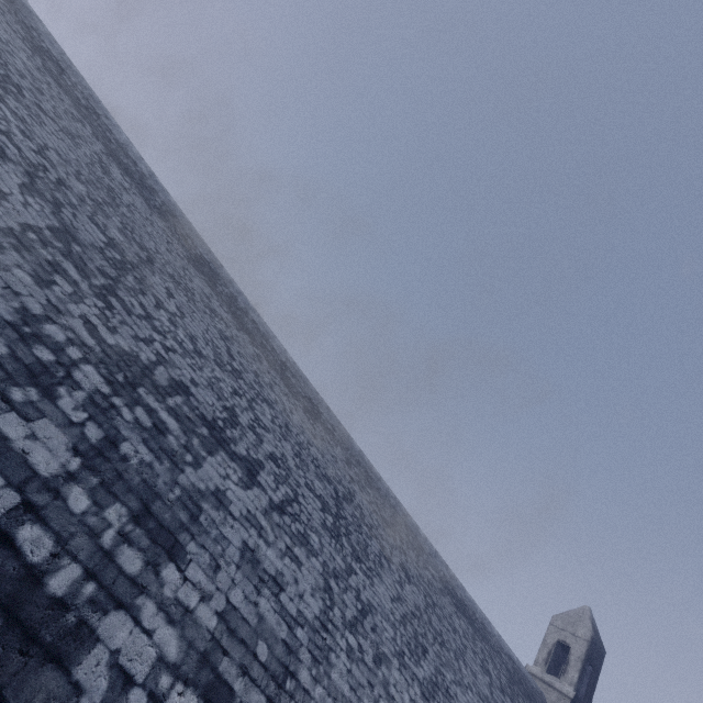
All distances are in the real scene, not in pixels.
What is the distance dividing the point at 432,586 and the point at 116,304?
11154mm

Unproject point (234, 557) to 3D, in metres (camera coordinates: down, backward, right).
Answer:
(2.98, -5.09, -1.70)

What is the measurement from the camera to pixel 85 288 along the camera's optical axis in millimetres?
5793

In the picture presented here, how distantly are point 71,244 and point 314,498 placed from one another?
269 inches

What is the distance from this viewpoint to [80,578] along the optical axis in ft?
11.3

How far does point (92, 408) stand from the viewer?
459cm

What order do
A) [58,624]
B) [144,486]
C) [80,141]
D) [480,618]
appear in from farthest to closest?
[480,618]
[80,141]
[144,486]
[58,624]

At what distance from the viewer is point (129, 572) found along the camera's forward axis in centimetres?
383

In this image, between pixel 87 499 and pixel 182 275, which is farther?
pixel 182 275

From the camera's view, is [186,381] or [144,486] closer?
[144,486]

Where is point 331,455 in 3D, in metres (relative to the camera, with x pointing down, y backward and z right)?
(2.98, -10.09, -0.58)

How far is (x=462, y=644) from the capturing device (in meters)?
9.92

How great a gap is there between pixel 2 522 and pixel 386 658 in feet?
22.0

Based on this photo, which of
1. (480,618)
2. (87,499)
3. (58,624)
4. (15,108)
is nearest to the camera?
(58,624)

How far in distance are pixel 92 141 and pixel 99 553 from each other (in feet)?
33.1

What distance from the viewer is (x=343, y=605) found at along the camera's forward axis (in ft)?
21.3

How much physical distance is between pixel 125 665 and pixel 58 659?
0.62m

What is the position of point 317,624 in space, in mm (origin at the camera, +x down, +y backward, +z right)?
(4432, -5707, -544)

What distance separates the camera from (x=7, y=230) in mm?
5160

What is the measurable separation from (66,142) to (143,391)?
6.68 m

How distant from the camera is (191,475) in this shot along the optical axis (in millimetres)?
5312

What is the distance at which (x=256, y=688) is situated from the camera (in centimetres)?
429
